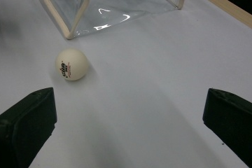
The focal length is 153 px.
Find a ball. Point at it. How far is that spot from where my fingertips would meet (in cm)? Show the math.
Where the fingertips would meet: pixel (128, 92), depth ≈ 11.2 cm
Ball: pixel (71, 64), depth ≈ 17.2 cm
Ahead = object depth − fingertip depth = 17.2 − 11.2 = 6.0 cm
Right of the fingertips ≈ -6.0 cm
Down from the fingertips ≈ -2.8 cm
Straight-line distance = √(ahead² + right² + down²) = √(6.0² + (-6.0)² + (-2.8)²) = 8.9 cm
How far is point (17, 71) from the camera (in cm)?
20.2
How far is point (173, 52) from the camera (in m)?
0.244
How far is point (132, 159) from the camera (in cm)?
15.4
